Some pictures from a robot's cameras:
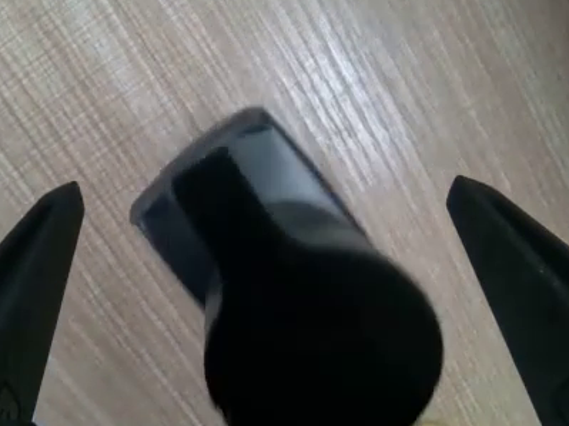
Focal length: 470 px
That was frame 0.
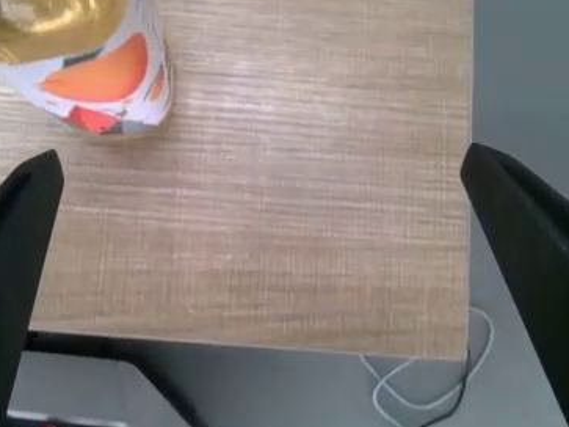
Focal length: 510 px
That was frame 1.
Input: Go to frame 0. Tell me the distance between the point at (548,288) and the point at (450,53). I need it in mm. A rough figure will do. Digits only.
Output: 131
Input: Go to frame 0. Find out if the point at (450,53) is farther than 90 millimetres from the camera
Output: yes
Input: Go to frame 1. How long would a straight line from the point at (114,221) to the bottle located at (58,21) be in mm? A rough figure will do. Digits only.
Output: 151
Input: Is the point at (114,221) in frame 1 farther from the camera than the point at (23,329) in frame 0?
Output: yes
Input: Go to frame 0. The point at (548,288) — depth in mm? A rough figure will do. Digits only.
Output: 89
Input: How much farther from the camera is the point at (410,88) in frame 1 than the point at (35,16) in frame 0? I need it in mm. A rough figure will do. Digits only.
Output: 130
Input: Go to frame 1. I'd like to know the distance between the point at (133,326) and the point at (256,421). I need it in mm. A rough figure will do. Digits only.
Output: 827
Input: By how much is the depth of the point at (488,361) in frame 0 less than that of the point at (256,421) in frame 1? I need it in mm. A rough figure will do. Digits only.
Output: 801
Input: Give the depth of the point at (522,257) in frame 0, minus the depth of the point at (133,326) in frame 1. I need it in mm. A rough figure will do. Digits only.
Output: -174
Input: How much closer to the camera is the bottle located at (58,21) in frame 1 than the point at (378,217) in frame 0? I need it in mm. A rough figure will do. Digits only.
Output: 64
